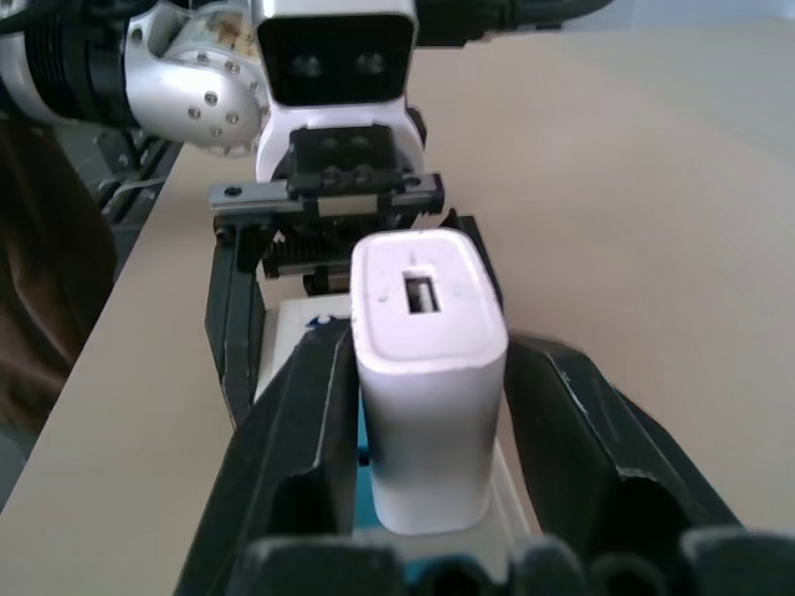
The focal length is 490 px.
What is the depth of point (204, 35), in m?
0.223
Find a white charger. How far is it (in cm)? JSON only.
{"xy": [426, 316], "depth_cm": 8.3}
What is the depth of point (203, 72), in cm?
22.2
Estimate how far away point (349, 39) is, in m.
0.135
